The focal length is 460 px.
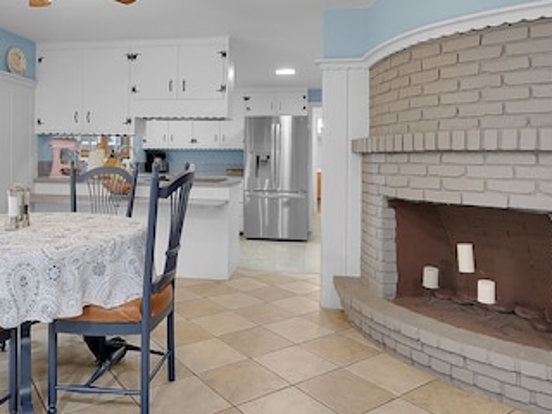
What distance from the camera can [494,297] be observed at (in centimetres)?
306

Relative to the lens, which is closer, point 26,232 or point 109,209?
point 26,232

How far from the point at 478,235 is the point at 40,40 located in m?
4.21

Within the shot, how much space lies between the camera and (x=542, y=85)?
234cm

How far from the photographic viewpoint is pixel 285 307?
3.63 m

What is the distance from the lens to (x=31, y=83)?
429 centimetres

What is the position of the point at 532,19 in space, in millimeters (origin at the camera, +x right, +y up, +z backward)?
(1238, 932, -2329)

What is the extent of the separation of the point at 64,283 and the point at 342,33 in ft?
9.03

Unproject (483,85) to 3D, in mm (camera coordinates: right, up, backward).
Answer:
(1070, 653, -2498)

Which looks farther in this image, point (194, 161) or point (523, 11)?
point (194, 161)

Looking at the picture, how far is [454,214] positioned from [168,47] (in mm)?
2919

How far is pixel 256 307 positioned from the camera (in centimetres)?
359

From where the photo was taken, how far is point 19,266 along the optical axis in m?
1.64

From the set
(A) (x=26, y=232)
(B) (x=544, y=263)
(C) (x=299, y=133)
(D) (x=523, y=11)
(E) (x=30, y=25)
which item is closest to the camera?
(A) (x=26, y=232)

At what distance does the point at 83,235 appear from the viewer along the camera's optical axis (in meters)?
1.95

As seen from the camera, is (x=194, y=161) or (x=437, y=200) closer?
(x=437, y=200)

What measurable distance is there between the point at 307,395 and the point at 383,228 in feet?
3.97

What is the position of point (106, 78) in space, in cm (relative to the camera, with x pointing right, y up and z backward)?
(-172, 130, -434)

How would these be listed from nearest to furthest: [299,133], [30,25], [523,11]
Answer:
1. [523,11]
2. [30,25]
3. [299,133]

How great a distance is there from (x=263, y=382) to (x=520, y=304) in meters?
1.69

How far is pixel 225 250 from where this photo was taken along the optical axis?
426 centimetres

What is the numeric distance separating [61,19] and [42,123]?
128 cm

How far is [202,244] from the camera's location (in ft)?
14.1
